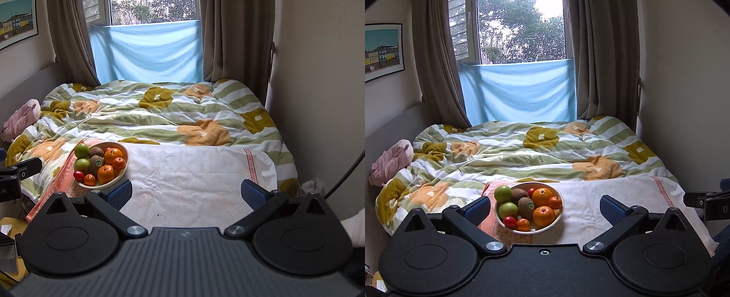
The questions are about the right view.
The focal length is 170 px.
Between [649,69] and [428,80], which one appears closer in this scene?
[649,69]

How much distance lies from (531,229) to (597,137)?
910mm

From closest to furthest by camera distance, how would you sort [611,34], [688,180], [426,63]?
1. [688,180]
2. [611,34]
3. [426,63]

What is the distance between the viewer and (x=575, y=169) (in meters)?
0.913

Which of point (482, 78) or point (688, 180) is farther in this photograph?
point (482, 78)

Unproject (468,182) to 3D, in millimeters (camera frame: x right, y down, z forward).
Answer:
(-454, 142, 915)

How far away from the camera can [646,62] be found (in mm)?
1038

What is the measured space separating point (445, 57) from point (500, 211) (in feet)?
5.007

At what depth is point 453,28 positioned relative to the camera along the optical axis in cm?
118.5

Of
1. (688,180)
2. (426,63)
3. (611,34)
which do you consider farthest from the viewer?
(426,63)

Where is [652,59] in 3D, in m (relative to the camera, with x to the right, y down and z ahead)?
(0.807, -0.754, 0.948)

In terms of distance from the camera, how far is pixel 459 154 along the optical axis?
3.708ft

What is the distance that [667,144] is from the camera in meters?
1.027

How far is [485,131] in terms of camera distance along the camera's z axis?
4.630ft

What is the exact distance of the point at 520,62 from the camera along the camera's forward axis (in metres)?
1.418

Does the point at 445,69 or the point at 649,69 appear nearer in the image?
the point at 649,69

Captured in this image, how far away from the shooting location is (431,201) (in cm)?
75.0

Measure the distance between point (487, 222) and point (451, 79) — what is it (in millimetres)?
1442

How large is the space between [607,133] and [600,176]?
0.478m

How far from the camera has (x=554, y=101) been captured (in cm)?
160.0

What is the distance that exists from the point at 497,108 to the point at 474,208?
1.659 meters

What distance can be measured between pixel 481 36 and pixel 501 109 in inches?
31.80

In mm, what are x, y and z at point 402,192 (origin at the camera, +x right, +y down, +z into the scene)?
(-876, 203, 746)
